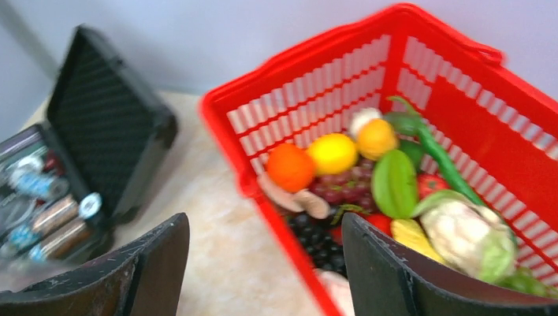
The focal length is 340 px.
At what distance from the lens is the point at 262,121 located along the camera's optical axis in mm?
471

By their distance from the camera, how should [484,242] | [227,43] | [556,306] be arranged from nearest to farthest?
[556,306]
[484,242]
[227,43]

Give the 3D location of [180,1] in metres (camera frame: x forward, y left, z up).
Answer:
(0.602, 0.173, 0.274)

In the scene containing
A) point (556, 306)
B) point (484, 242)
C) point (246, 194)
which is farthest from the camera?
point (484, 242)

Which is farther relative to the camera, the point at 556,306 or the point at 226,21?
the point at 226,21

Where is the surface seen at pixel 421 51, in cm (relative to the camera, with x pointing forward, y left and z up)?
(46.6, -19.2, 14.3)

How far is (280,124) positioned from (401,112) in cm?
18.9

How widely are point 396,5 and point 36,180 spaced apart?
62.1cm

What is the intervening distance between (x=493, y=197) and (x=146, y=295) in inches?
19.26

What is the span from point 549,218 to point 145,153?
1.707 feet

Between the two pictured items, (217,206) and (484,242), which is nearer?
(484,242)

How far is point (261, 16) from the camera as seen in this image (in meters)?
0.583

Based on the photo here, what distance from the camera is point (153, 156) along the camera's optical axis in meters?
0.493

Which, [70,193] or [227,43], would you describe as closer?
[70,193]

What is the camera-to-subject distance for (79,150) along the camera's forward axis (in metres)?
0.619

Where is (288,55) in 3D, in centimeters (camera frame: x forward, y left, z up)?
(42.4, -1.1, 12.6)

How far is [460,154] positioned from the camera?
479 millimetres

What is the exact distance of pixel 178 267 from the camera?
0.415 ft

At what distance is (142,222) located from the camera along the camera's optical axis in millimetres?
587

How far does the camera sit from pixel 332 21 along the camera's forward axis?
0.555 meters

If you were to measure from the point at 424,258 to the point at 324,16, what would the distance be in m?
0.524

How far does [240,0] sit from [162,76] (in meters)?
0.307

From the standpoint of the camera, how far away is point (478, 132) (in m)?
0.439
